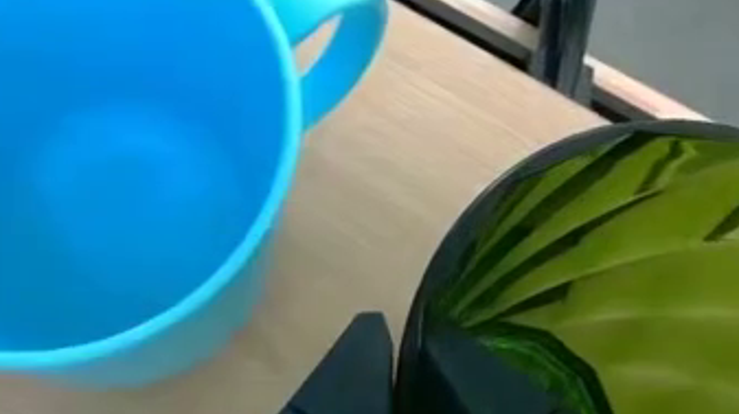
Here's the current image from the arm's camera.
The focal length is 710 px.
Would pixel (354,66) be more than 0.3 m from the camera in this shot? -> No
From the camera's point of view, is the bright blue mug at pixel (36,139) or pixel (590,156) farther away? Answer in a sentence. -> Between the bright blue mug at pixel (36,139) and pixel (590,156), the one that lies farther from the camera is the bright blue mug at pixel (36,139).
